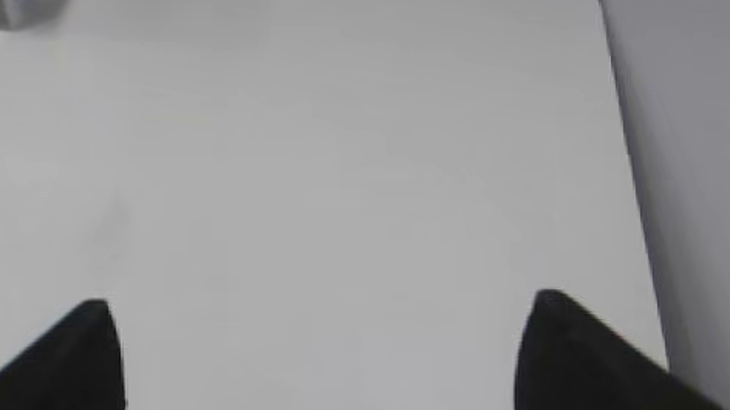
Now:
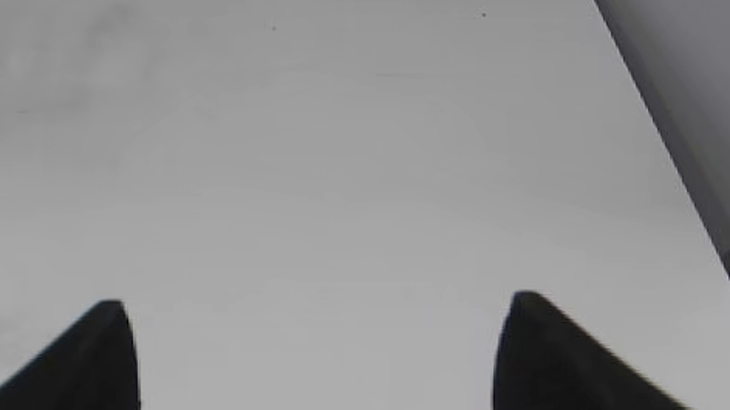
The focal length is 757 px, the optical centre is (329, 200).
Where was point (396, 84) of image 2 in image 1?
[401, 321]
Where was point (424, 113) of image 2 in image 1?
[425, 366]
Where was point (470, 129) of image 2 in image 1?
[471, 389]
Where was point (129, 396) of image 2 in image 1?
on the gripper
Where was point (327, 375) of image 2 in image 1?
out of view
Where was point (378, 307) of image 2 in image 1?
out of view
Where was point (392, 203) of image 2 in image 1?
out of view
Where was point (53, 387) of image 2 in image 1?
on the gripper
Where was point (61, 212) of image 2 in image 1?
out of view
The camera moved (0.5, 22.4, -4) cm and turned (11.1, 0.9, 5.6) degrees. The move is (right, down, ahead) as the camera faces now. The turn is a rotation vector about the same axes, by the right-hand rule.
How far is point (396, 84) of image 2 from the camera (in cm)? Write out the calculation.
Same point in image 1: (401, 321)
Lens distortion: small
Corrected for the turn = (401, 321) rotated by (-11.1, -0.9, -5.6) degrees = (412, 470)
Disparity in y = 470 - 84 = 386 px
Pixels from centre = 470 - 200 = 270 px
Depth = (focal length * move down - pixels from centre * move ahead) / disparity = (757 * 22.4 - 270 * (-4)) / 386 = (16956.8 - (-1080)) / 386 = 18036.8 / 386 = 46.7 cm
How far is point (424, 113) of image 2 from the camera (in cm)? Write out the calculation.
Same point in image 1: (425, 366)
Lens distortion: small
Corrected for the turn = (425, 366) rotated by (-11.1, -0.9, -5.6) degrees = (443, 517)
Disparity in y = 517 - 113 = 404 px
Pixels from centre = 517 - 200 = 317 px
Depth = (focal length * move down - pixels from centre * move ahead) / disparity = (757 * 22.4 - 317 * (-4)) / 404 = (16956.8 - (-1268)) / 404 = 18224.8 / 404 = 45.1 cm
